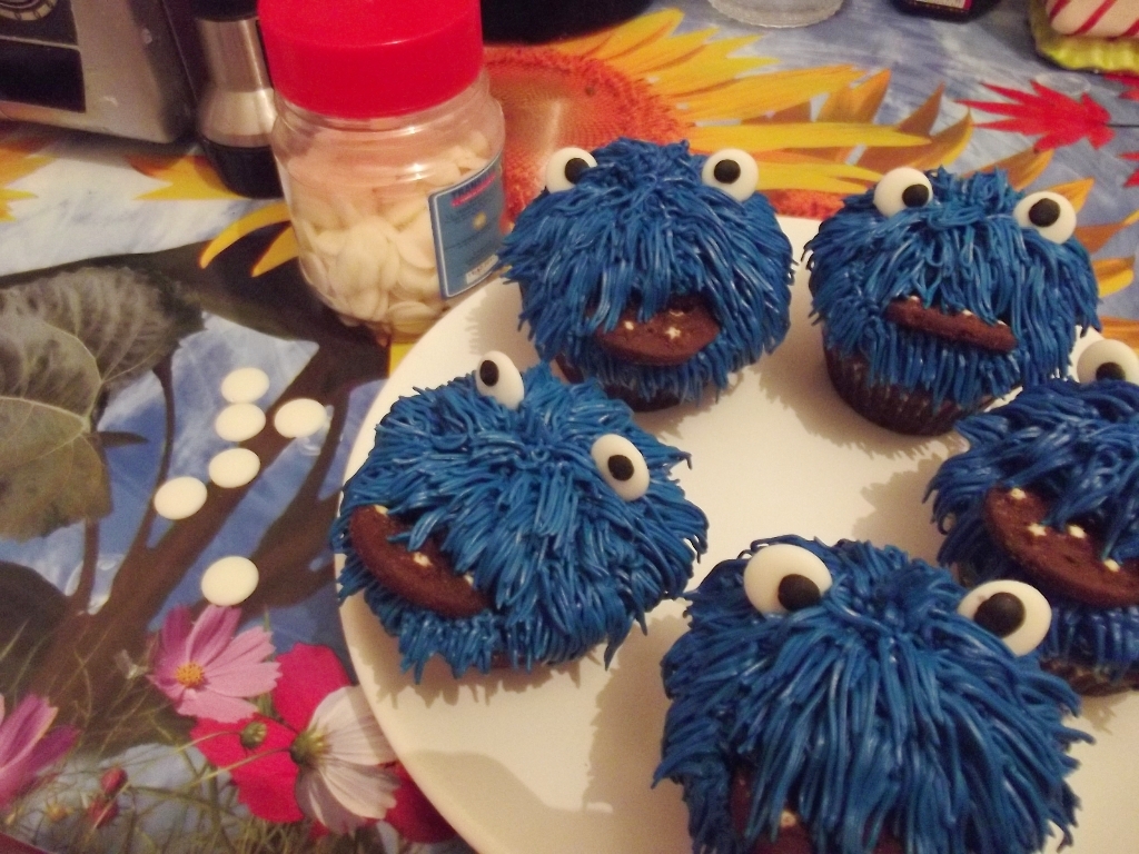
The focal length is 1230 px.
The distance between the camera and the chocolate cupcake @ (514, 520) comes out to 246 mm.
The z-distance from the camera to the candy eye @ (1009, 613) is 222 mm.
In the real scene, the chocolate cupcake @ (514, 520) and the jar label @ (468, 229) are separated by 127 mm, point to point.
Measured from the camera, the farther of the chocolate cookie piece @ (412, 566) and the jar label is the jar label.
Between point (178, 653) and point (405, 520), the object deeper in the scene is point (178, 653).
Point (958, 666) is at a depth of 218 mm.
